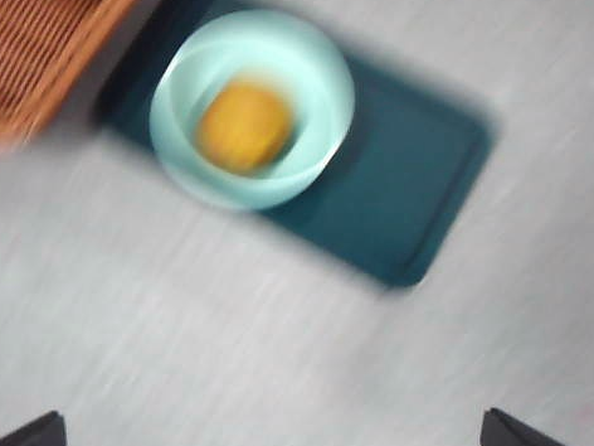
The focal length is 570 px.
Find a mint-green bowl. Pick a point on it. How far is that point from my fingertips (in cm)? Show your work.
Where the fingertips would meet: pixel (277, 428), depth: about 12.3 cm
Mint-green bowl: pixel (272, 47), depth: about 38.5 cm
Forward = object depth - fingertip depth = 38.5 - 12.3 = 26.2 cm
Right of the fingertips: about -0.1 cm
Down from the fingertips: about -19.5 cm
Total distance = sqrt(forward^2 + right^2 + down^2) = sqrt(26.2^2 + (-0.1)^2 + (-19.5)^2) = 32.7 cm
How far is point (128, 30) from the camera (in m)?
0.44
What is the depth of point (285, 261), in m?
0.41
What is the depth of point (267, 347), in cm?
39.5
